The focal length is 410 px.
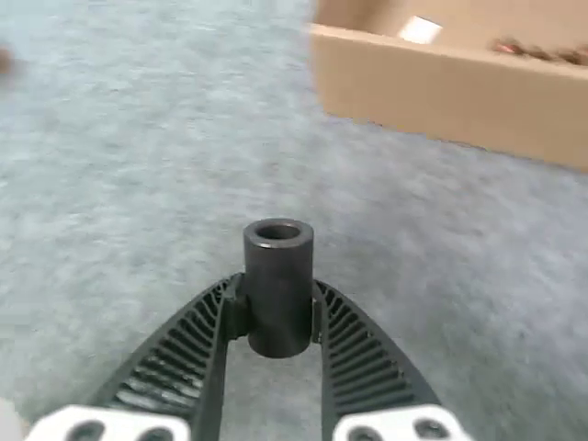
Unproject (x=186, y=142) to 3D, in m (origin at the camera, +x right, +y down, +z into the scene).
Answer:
(-0.086, -0.058, 0.309)

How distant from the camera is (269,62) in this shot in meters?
0.339

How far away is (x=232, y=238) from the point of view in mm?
265

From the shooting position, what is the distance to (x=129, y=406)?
79 millimetres

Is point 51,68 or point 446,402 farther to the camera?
point 51,68

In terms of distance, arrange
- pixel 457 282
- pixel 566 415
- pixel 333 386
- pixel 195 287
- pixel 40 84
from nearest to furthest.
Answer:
pixel 333 386
pixel 566 415
pixel 457 282
pixel 195 287
pixel 40 84

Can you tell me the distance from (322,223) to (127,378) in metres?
0.185

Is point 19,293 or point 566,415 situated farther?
point 19,293

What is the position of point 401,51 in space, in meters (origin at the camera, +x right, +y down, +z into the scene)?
(0.055, -0.094, 0.231)

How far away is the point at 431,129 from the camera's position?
0.899 feet

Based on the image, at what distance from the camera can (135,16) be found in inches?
15.71

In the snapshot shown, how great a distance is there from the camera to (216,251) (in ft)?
0.859

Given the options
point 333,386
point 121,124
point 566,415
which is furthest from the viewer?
point 121,124

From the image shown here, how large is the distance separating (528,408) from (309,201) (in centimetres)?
16.2

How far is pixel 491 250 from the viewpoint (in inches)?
9.29

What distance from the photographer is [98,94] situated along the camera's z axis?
351 millimetres

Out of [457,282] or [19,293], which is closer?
[457,282]

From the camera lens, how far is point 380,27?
1.105 feet

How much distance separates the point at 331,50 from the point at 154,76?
0.570ft

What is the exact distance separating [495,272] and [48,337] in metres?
0.262

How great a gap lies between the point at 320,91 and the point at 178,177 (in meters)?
0.117

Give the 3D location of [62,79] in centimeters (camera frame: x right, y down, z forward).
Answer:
(-21.3, -12.5, 36.8)

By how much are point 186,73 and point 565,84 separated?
27.3cm
